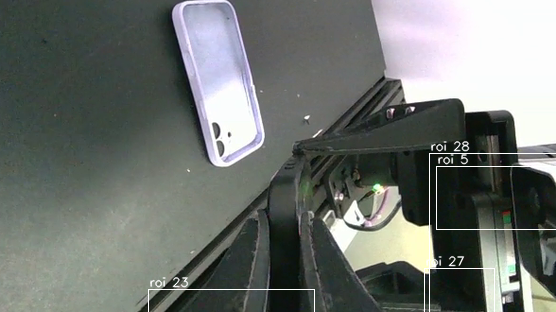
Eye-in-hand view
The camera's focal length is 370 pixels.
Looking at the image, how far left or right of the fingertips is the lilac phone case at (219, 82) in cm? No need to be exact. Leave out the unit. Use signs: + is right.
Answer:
-6
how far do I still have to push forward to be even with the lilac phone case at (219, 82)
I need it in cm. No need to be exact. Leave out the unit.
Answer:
26
